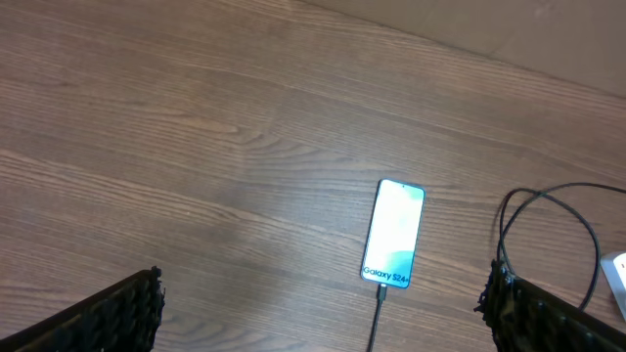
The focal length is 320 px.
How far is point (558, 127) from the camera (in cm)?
57.4
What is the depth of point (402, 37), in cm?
56.9
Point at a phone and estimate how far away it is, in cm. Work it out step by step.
Location: (401, 197)
Edges: (384, 282), (404, 182)
Size in the image = √((404 − 384)² + (282 − 182)²) = 102 px
True size ≈ 15.6 cm
Depth = focal length × true size ÷ size in the image = 320 × 15.6 ÷ 102 = 48.9 cm
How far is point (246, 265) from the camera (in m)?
0.460
